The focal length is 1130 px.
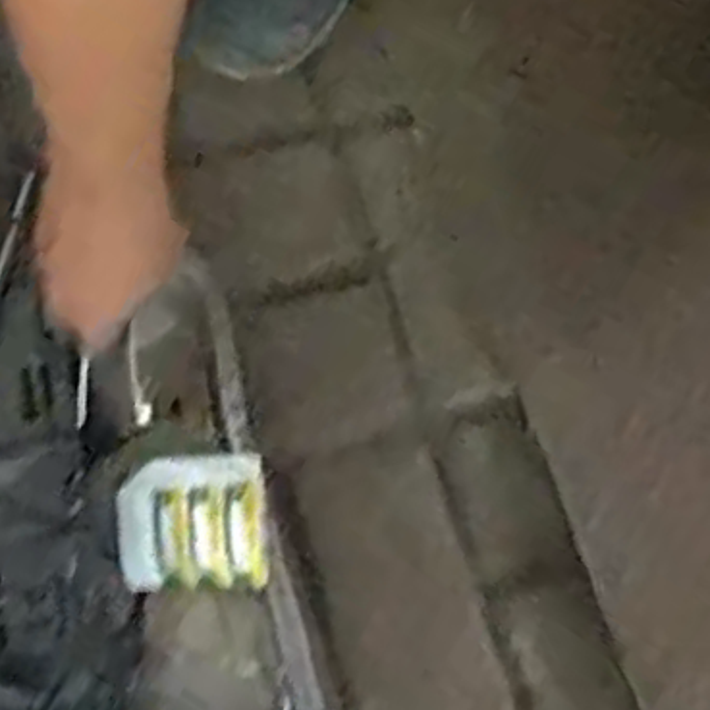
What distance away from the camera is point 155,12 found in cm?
39.5

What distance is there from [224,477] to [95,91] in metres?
0.315

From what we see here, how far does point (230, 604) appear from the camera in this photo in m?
0.697

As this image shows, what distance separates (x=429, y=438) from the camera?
77.8 centimetres

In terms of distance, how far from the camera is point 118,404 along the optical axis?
0.691 metres

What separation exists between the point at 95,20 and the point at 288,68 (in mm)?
406

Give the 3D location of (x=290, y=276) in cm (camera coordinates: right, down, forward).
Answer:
(-4.6, -5.5, 77.8)

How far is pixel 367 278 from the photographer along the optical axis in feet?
2.590

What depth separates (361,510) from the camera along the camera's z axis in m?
0.766

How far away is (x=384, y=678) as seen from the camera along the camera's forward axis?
29.19 inches

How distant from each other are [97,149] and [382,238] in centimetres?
36.6

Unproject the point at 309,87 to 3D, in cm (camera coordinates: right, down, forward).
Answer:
(-3.3, -18.9, 78.9)

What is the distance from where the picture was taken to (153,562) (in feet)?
2.266

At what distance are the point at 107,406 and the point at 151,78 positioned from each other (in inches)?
11.78

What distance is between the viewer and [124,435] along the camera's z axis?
0.695 meters

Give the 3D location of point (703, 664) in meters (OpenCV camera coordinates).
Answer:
(0.211, 0.191, 0.764)
